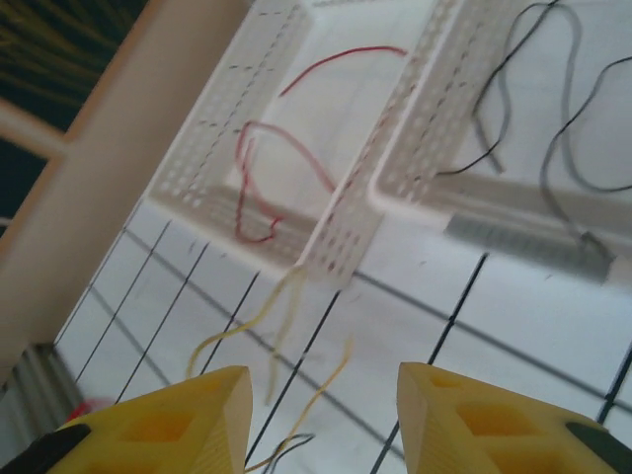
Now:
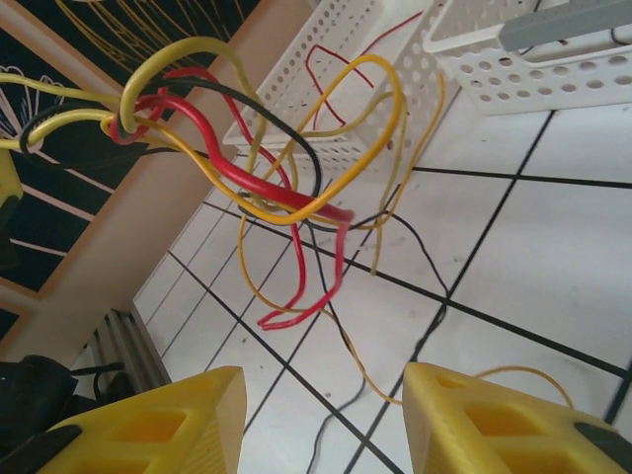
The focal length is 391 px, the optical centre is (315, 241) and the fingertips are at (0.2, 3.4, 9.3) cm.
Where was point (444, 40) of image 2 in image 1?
[388, 199]
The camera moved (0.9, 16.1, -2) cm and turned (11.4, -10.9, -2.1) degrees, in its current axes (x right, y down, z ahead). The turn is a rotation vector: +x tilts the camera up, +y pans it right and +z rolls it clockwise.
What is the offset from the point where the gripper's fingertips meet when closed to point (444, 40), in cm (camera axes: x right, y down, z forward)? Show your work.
Same point in image 1: (388, 199)
Lens distortion: small
With the camera's turn undone = (388, 199) rotated by (-11.4, 10.9, 2.1) degrees = (469, 281)
Disparity in y = 281 - 40 = 241 px
Pixels from centre = 281 - 241 = 40 px
Depth = (focal length × move down - pixels from centre × move ahead) / disparity = (391 × 16.1 - 40 × (-2)) / 241 = (6295.1 - (-80)) / 241 = 6375.1 / 241 = 26.5 cm
Right of the camera = (x - centre x) × depth / focal length = (444 - 315) × 26.5 / 391 = 8.7 cm
Down from the camera = (y - centre y) × depth / focal length = (40 - 241) × 26.5 / 391 = -13.6 cm
Offset = (right, down, depth) - fingertips = (8.7, -13.6, 26.5) - (0.2, 3.4, 9.3) = (8.5, -17.0, 17.2) cm
Between the fingers? no
